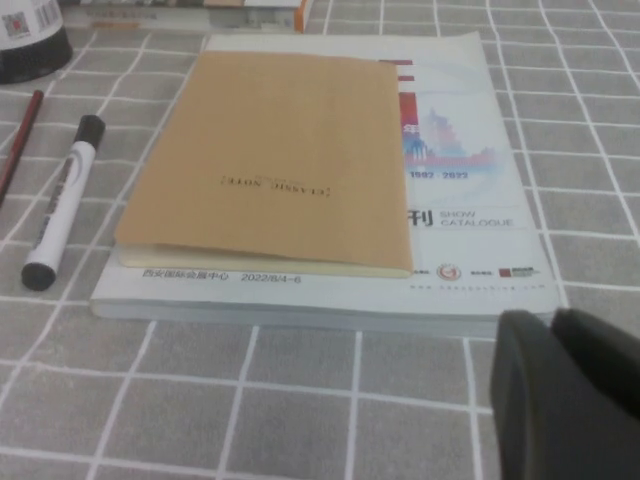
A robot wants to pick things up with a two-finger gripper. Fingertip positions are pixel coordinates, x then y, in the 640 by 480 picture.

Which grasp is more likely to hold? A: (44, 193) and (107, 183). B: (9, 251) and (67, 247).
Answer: A

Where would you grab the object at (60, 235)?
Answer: [[41, 196], [104, 192]]

